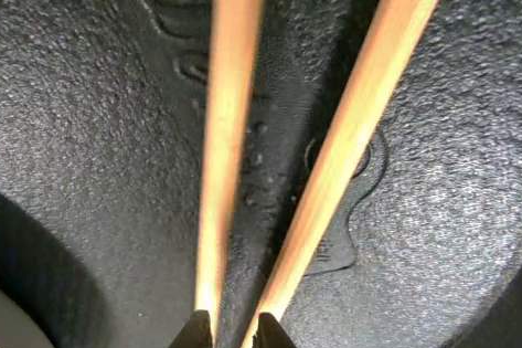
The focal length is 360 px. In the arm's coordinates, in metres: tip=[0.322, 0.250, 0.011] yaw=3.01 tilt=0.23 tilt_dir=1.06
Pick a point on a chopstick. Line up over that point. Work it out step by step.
Chopstick: pixel (402, 16)
Spot straight below the gripper: (234, 285)
Error right in the picture ≈ 0.027 m
Error up in the picture ≈ 0.074 m
Picture right, in the arm's axes = (cos(yaw), sin(yaw)) = (cos(3.01), sin(3.01)) = (-0.991, 0.131)
Picture up, in the arm's axes = (-sin(yaw), cos(yaw)) = (-0.131, -0.991)
Move = error right × picture right + error up × picture up = 0.027 × (-0.991, 0.131) + 0.074 × (-0.131, -0.991) = (-0.036, -0.070) m
Goal = tip + move = (0.322, 0.250) + (-0.036, -0.070) = (0.286, 0.180) m
Distance to move = √((-0.036)² + (-0.070)²) = 0.079 m
Lined up already (within 0.02 m)? 0.079 ≥ 0.02, so no
